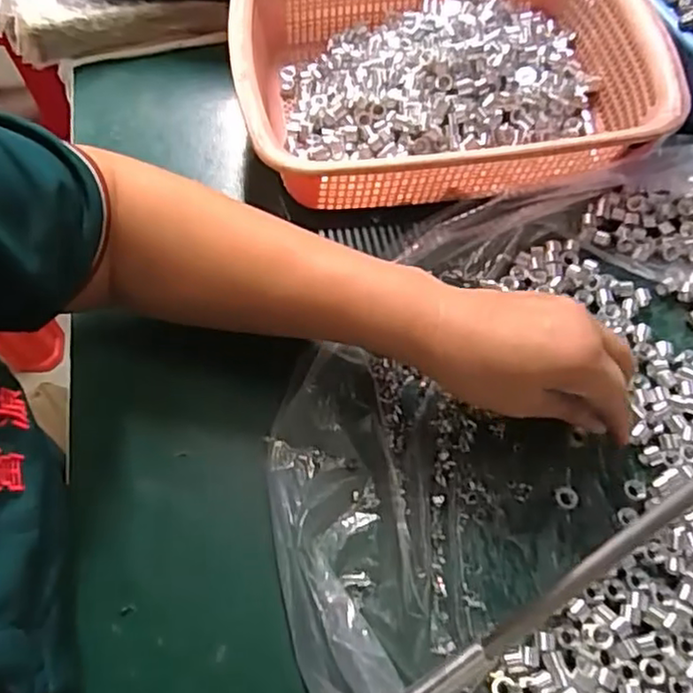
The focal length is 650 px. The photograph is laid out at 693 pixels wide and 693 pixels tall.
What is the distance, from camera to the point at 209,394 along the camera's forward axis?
412mm

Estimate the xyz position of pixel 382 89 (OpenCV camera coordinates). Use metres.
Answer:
(0.026, -0.189, 0.482)

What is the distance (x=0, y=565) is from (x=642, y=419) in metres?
0.358

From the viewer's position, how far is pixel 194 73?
1.795ft

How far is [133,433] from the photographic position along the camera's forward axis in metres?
0.397

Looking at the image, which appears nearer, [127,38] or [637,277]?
[637,277]

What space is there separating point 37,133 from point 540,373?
0.925 ft

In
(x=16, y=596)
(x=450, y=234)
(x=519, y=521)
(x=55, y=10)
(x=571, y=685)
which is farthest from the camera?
(x=55, y=10)

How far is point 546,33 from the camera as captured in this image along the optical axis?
21.15 inches

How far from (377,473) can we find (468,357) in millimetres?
93

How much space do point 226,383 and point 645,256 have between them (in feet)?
0.981

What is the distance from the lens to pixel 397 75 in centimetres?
48.2

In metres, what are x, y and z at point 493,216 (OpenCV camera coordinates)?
(0.100, -0.089, 0.457)

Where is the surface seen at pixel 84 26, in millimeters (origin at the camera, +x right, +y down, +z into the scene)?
(-213, -260, 513)

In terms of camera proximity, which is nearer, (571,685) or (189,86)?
(571,685)

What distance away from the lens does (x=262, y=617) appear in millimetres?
359

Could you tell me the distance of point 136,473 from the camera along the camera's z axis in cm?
38.8

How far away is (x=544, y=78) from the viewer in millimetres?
500

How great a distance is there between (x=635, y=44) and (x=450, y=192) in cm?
16.9

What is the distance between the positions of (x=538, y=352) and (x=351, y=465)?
0.420 feet

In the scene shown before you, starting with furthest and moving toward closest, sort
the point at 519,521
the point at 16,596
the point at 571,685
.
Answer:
the point at 519,521 > the point at 571,685 > the point at 16,596

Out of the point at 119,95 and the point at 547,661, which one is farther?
the point at 119,95

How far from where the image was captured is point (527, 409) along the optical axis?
36.4 cm
